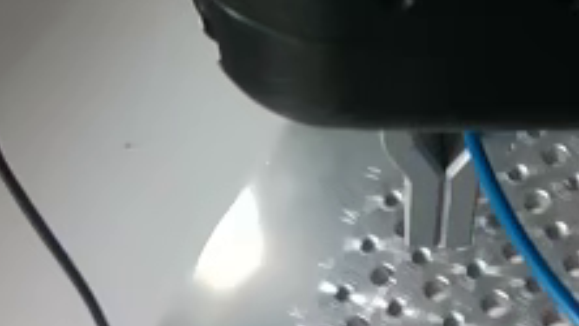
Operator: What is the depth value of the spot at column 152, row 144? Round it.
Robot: Around 1.50 metres.
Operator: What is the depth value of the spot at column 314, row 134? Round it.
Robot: Around 0.32 metres.
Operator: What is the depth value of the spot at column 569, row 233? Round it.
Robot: Around 0.24 metres.
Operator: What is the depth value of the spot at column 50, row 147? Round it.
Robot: Around 1.61 metres.
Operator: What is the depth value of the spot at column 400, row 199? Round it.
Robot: Around 0.28 metres.
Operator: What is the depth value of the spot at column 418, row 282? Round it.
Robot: Around 0.25 metres.
